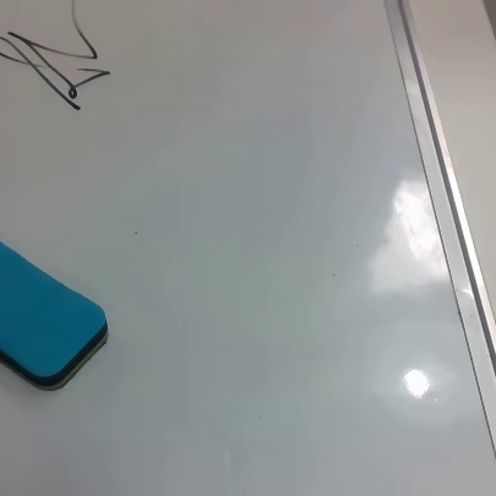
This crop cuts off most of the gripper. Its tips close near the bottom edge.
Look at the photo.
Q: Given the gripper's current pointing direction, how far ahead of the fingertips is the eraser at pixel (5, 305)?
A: Approx. 26.2cm.
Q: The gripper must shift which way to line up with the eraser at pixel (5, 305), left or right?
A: Left.
